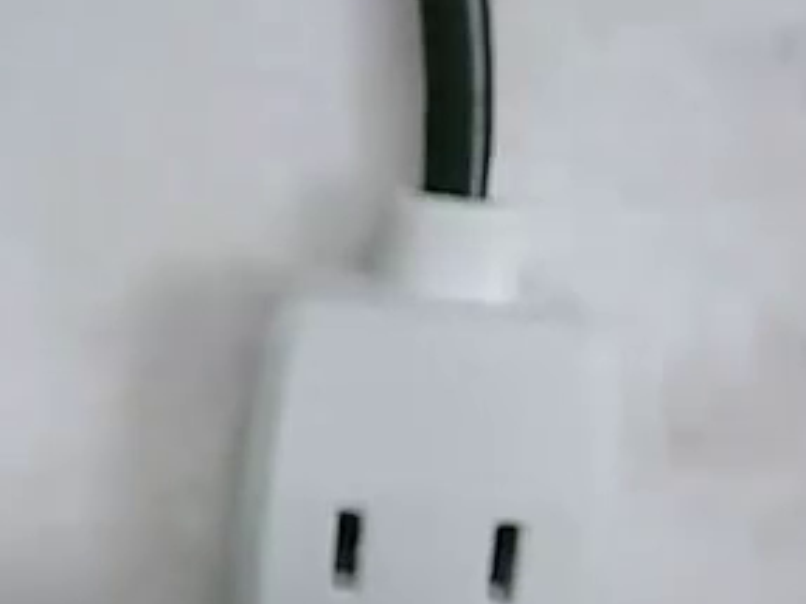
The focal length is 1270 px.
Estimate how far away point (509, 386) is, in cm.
9.7
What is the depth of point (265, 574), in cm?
10.2
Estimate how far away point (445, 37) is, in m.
0.089
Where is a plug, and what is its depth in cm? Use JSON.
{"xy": [433, 428], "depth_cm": 9.8}
